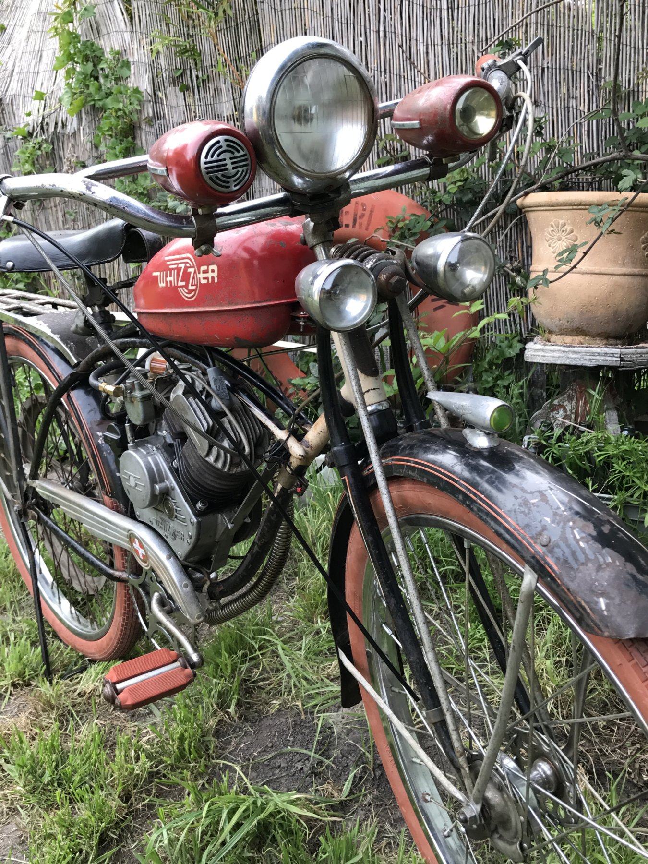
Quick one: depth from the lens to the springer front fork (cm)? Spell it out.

One hundred twenty centimetres

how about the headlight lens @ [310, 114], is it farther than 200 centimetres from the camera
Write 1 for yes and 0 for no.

0

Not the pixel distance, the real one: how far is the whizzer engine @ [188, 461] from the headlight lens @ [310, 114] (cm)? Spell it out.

Fifty-three centimetres

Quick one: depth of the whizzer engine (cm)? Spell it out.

One hundred forty-five centimetres

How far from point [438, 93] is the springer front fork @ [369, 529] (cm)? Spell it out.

Forty-seven centimetres

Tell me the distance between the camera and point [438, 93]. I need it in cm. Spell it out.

One hundred fifteen centimetres

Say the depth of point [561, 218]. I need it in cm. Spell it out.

One hundred ninety-two centimetres

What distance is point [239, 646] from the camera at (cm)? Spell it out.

One hundred seventy-two centimetres

